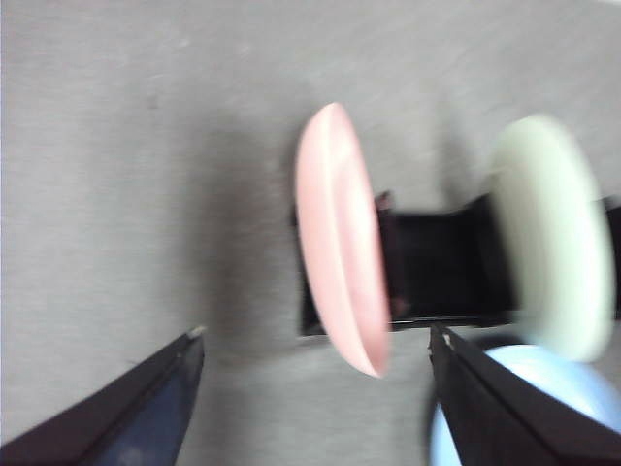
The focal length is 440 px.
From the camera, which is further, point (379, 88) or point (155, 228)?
point (379, 88)

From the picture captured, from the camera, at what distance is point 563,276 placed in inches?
11.13

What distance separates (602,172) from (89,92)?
1.893 ft

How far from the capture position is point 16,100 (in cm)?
41.3

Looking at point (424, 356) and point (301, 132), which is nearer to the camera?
point (424, 356)

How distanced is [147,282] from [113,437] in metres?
0.324

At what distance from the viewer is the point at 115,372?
35.4 centimetres

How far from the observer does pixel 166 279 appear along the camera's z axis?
38.6 centimetres

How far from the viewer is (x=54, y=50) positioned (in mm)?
439

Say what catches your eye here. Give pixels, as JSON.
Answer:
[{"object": "pink plate", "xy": [340, 244]}]

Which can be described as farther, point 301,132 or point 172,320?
point 301,132

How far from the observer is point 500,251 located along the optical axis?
382 mm

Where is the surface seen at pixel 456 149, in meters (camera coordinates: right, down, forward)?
(0.157, -0.096, 0.500)

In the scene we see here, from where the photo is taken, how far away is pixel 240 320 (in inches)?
15.26

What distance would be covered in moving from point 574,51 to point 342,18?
32.7cm

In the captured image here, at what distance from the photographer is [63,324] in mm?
358

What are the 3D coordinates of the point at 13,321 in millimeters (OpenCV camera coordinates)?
(-242, 70, 351)

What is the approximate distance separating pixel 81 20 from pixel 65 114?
11.4 cm
